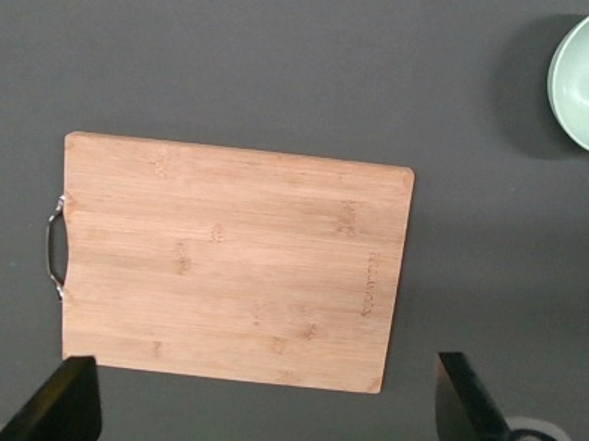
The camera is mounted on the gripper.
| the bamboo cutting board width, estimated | 12.7 in |
